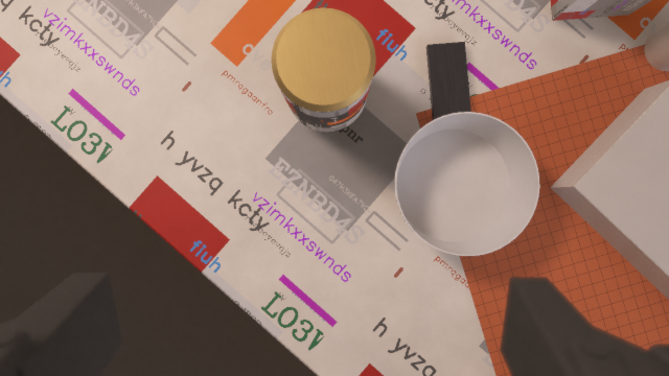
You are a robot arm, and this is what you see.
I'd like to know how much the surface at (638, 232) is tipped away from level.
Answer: approx. 0 deg
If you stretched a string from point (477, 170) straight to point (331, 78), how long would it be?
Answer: approx. 177 millimetres
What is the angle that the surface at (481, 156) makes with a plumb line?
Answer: approx. 90 deg
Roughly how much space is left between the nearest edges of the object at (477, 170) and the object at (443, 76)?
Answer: approx. 8 millimetres
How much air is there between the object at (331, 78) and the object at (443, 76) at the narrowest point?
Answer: approx. 58 millimetres
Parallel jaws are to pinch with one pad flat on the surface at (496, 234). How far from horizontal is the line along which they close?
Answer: approx. 8 deg
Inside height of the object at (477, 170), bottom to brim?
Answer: approx. 47 millimetres
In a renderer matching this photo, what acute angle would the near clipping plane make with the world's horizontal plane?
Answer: approx. 1 deg
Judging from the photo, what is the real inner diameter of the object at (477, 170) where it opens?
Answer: approx. 115 millimetres
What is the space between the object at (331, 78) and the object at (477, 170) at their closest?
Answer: approx. 48 millimetres
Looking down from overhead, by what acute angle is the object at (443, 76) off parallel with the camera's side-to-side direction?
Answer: approx. 85 deg
